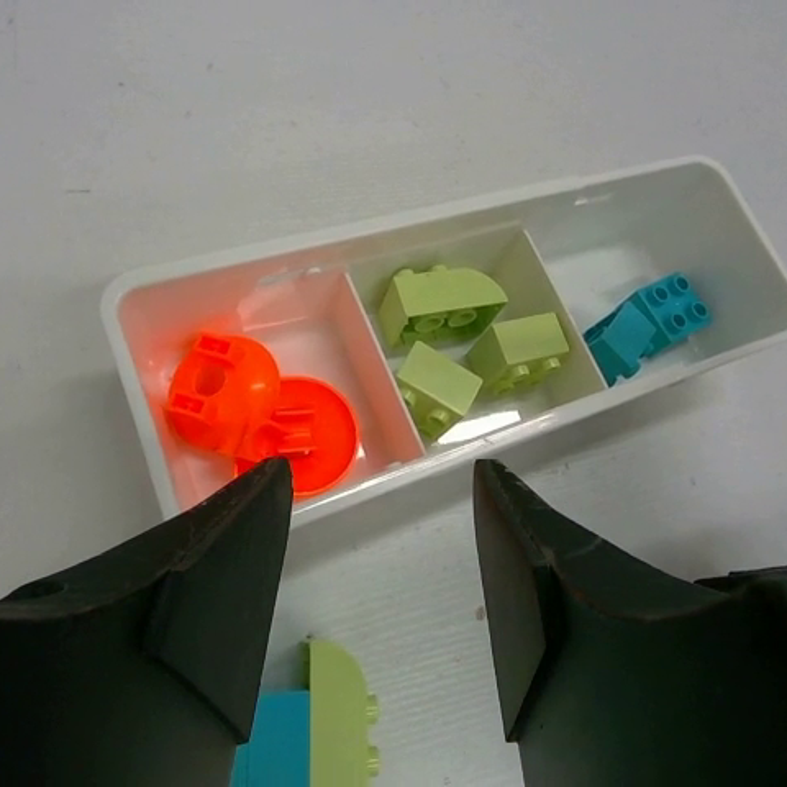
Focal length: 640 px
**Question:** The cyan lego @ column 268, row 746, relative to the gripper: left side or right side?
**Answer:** Left.

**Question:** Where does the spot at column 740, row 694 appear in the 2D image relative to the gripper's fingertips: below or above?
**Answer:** Below.

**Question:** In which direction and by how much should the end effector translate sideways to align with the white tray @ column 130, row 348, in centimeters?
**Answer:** 8.5 centimeters to the left.

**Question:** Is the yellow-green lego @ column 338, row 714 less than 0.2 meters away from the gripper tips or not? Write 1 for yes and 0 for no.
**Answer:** 1

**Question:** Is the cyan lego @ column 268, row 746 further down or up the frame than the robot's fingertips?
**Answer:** Down.

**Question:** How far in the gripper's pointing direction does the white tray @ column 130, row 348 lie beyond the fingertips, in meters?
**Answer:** 0.061 meters.

